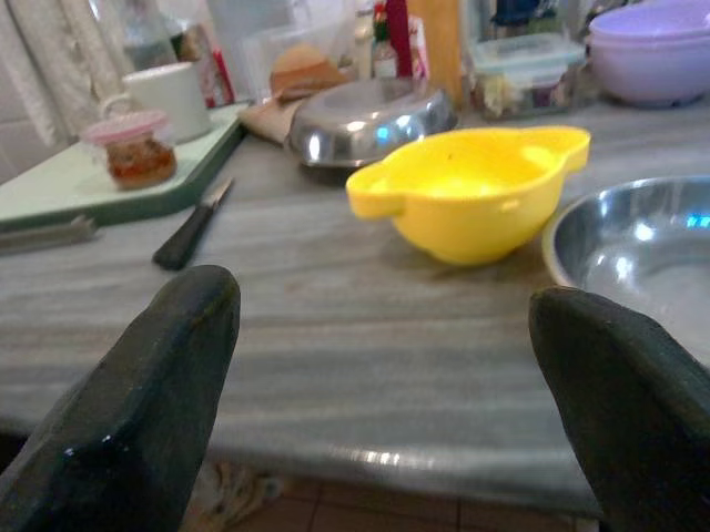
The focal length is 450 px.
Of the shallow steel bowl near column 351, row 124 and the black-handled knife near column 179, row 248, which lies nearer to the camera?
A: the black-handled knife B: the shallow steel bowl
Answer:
A
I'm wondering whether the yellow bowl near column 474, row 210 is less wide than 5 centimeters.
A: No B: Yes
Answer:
A
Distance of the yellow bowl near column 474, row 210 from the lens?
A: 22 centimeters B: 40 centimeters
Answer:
A
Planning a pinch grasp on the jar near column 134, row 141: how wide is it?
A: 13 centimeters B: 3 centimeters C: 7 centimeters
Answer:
C
